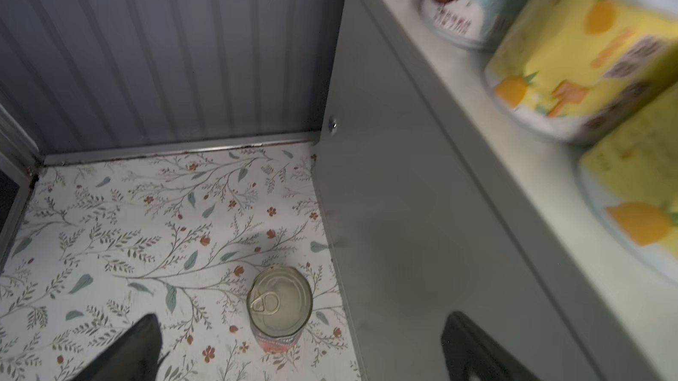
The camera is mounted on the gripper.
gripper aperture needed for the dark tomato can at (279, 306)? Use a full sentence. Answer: The real width of the dark tomato can at (279, 306) is roughly 2.9 inches.
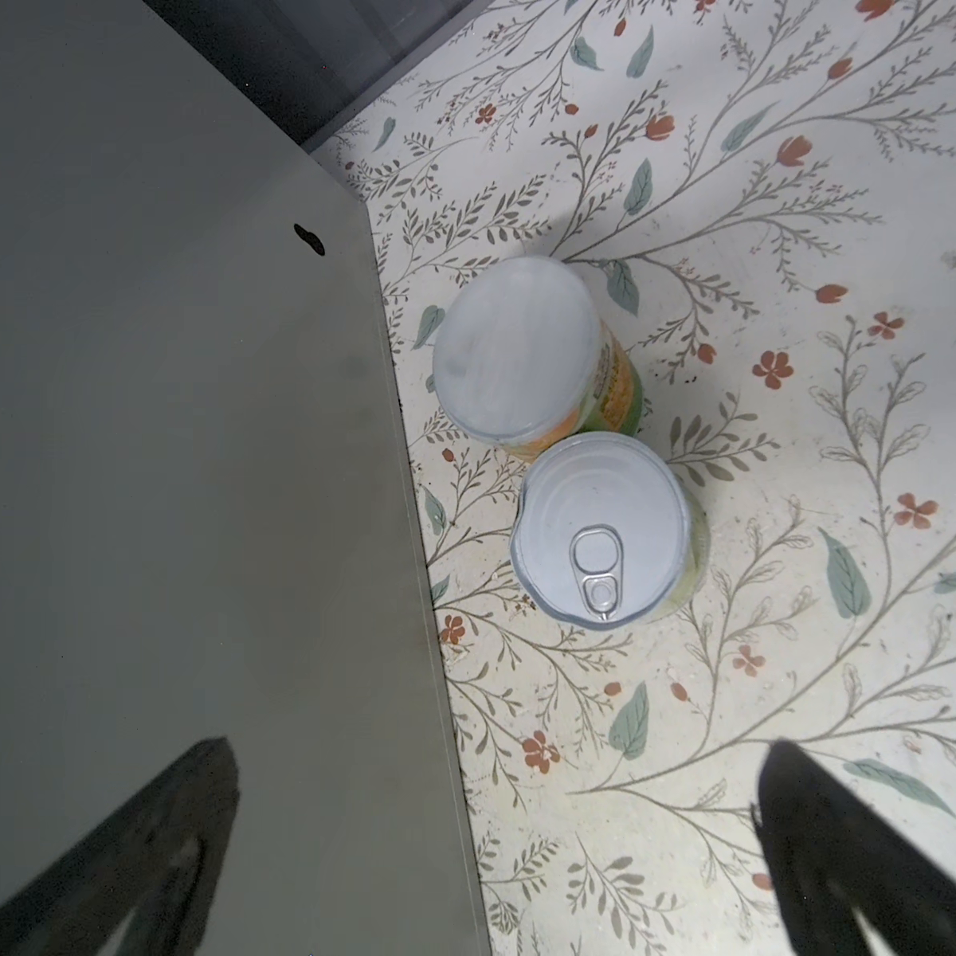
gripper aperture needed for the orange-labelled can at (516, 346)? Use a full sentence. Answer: The real width of the orange-labelled can at (516, 346) is roughly 2.9 inches.
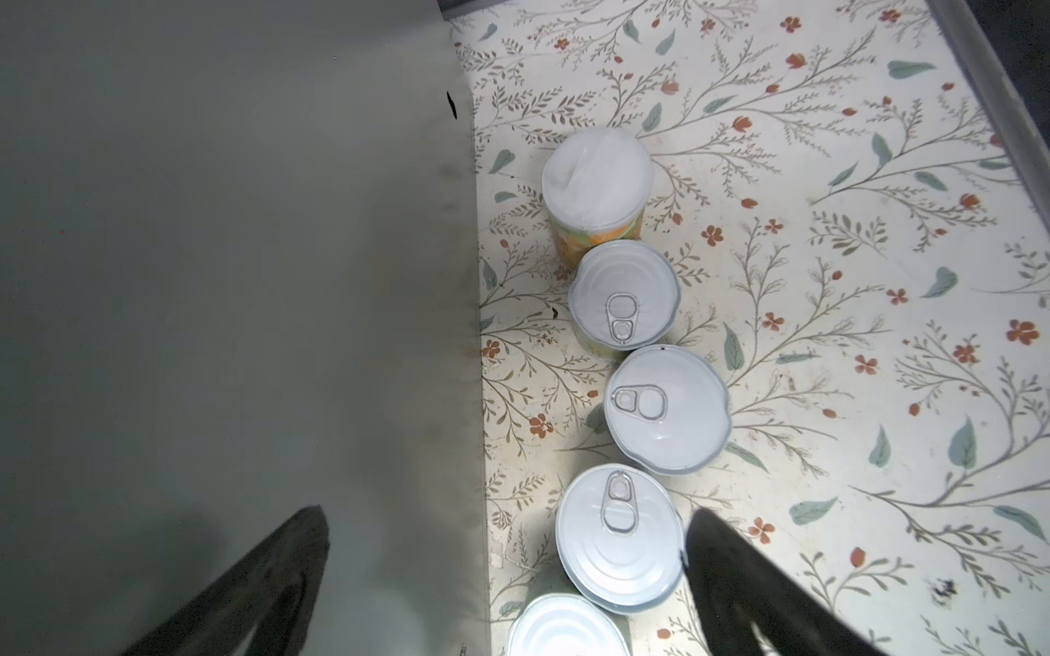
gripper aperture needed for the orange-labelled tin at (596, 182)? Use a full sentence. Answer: The real width of the orange-labelled tin at (596, 182) is roughly 2.9 inches.
